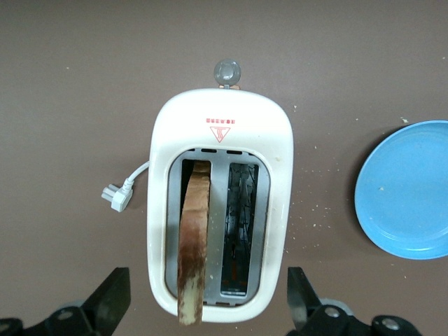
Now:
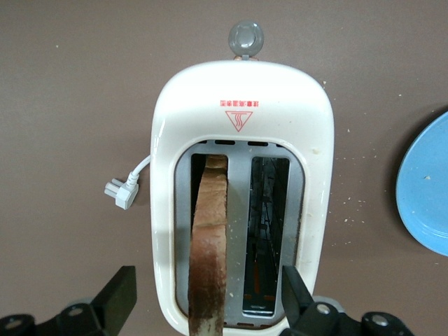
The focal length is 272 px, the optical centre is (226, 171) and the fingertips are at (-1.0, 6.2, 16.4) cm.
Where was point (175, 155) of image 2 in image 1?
[169, 159]
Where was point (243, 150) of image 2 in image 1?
[223, 157]
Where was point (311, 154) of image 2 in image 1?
[274, 161]
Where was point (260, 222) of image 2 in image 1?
[238, 222]
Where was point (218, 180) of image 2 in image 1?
[203, 180]
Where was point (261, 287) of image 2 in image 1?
[237, 276]
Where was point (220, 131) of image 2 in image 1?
[205, 141]
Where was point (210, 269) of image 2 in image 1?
[195, 239]
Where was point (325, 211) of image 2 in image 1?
[287, 206]
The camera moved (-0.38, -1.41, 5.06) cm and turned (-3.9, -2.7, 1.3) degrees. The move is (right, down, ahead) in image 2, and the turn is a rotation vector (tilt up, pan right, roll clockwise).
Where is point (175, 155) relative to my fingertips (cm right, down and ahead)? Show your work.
In image 1: (169, 159)
Lens distortion: small
Corrected for the turn = (169, 159) rotated by (3.9, 2.7, -1.3) degrees = (182, 142)
Parallax in y = 142 - 155 = -13 px
Pixels from centre = 142 - 171 = -29 px
Depth = (focal length * move down - pixels from centre * move ahead) / parallax = (272 * (-1.41) - (-29) * 5.06) / (-13) = (-383.52 - (-146.74)) / (-13) = -236.78 / (-13) = 18.2 cm
Right of the camera = (x - centre x) * depth / focal length = (175 - 226) * 18.2 / 272 = -3.4 cm
Down from the camera = (y - centre y) * depth / focal length = (155 - 171) * 18.2 / 272 = -1.1 cm
From the fingertips = (right, down, depth) - fingertips = (-3.4, -1.1, 18.2) - (-1.0, 6.2, 16.4) = (-2.4, -7.3, 1.8) cm
Would closing now pinch that exact spot? no
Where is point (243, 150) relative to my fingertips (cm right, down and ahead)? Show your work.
In image 1: (223, 157)
Lens distortion: small
Corrected for the turn = (223, 157) rotated by (3.9, 2.7, -1.3) degrees = (235, 138)
Parallax in y = 138 - 150 = -12 px
Pixels from centre = 138 - 171 = -33 px
Depth = (focal length * move down - pixels from centre * move ahead) / parallax = (272 * (-1.41) - (-33) * 5.06) / (-12) = (-383.52 - (-166.98)) / (-12) = -216.54 / (-12) = 18.0 cm
Right of the camera = (x - centre x) * depth / focal length = (243 - 226) * 18.0 / 272 = 1.1 cm
Down from the camera = (y - centre y) * depth / focal length = (150 - 171) * 18.0 / 272 = -1.4 cm
From the fingertips = (right, down, depth) - fingertips = (1.1, -1.4, 18.0) - (-1.0, 6.2, 16.4) = (2.1, -7.6, 1.6) cm
Would closing now pinch that exact spot? no
